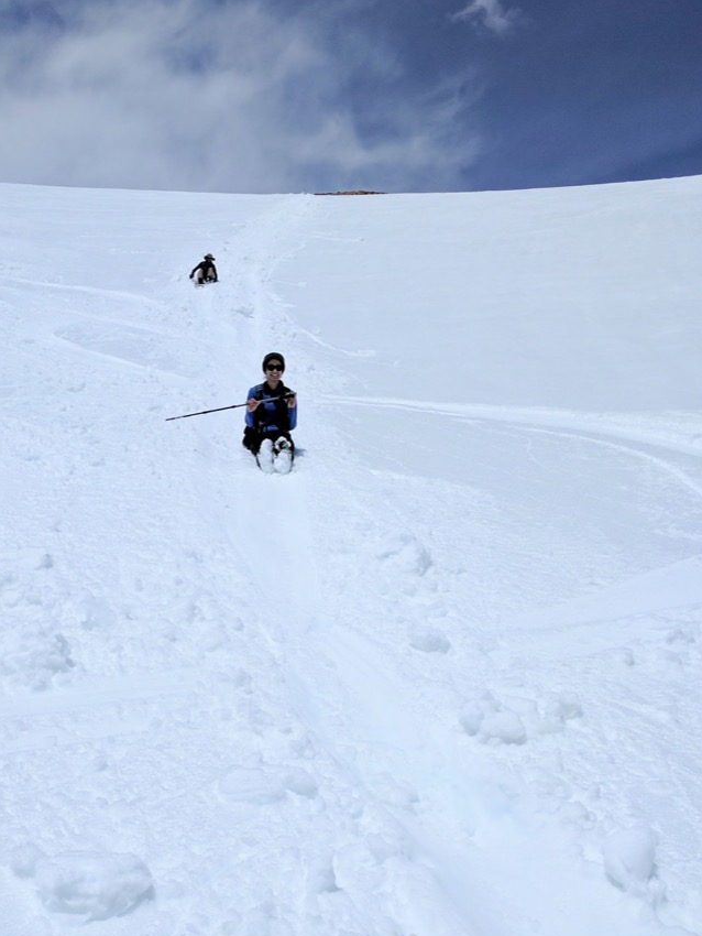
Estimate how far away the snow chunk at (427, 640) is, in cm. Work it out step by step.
Edge pixels: (409, 641), (450, 642)
True span ≈ 21.3 cm
Span in the image = √((450 - 409)² + (642 - 641)²) = 41 px
Focal length ≈ 650 px
Distance from the camera = focal length × true span / span in the image = 650 × 21.3 / 41 = 337.7 cm
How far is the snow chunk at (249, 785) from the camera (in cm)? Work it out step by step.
Edge pixels: (220, 787), (286, 787)
True span ≈ 25.6 cm
Span in the image = 286 - 220 = 66 px
Distance from the camera = focal length × true span / span in the image = 650 × 25.6 / 66 = 252.1 cm
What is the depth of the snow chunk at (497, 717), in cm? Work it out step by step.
Edge pixels: (466, 705), (524, 743)
True span ≈ 29.6 cm
Span in the image = √((524 - 466)² + (743 - 705)²) = 69 px
Distance from the camera = focal length × true span / span in the image = 650 × 29.6 / 69 = 278.8 cm
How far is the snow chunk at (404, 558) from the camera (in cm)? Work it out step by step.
Edge pixels: (382, 543), (433, 565)
True span ≈ 36.6 cm
Span in the image = √((433 - 382)² + (565 - 543)²) = 56 px
Distance from the camera = focal length × true span / span in the image = 650 × 36.6 / 56 = 424.8 cm
